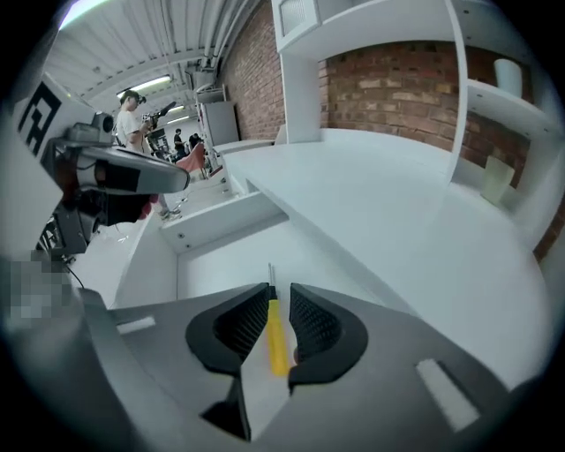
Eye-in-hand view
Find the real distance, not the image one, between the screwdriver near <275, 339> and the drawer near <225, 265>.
15.7 centimeters
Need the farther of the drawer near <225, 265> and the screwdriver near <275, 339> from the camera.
The drawer
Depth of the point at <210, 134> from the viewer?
195.9 centimeters
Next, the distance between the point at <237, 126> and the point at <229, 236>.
278.0 centimeters
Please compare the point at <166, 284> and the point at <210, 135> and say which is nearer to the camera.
The point at <166, 284>
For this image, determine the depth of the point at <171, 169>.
10.4 centimeters
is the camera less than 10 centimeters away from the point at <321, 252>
No
